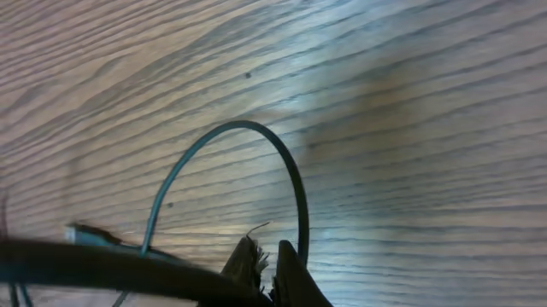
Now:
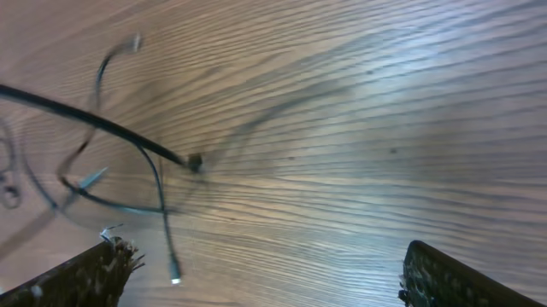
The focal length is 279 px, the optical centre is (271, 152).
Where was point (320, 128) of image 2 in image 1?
[199, 161]
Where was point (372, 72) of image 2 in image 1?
[251, 74]
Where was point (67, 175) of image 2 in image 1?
out of view
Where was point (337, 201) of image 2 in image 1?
hidden
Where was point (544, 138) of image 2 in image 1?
[484, 147]
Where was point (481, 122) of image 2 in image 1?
[405, 132]
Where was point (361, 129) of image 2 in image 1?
[251, 157]
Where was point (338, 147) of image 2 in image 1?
[227, 185]
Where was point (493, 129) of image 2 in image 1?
[421, 140]
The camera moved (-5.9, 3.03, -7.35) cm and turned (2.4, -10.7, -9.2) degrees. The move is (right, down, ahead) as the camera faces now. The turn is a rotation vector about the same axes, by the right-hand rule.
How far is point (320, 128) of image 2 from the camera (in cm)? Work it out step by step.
Match in image 1: (199, 161)
Lens distortion: small
With the camera's turn undone = (199, 161) rotated by (-2.4, 10.7, 9.2) degrees = (251, 165)
Parallax in x = 251 - 320 = -69 px
Pixels from centre = 251 - 271 = -20 px
Depth = (focal length * move right - pixels from centre * move ahead) / parallax = (279 * (-5.9) - (-20) * (-7.35)) / (-69) = (-1646.1 - 147) / (-69) = -1793.1 / (-69) = 26.0 cm
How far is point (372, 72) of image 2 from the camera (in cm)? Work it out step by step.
Match in image 1: (251, 74)
Lens distortion: small
With the camera's turn undone = (251, 74) rotated by (-2.4, 10.7, 9.2) degrees = (315, 88)
Parallax in x = 315 - 372 = -57 px
Pixels from centre = 315 - 271 = 44 px
Depth = (focal length * move right - pixels from centre * move ahead) / parallax = (279 * (-5.9) - 44 * (-7.35)) / (-57) = (-1646.1 - (-323.4)) / (-57) = -1322.7 / (-57) = 23.2 cm
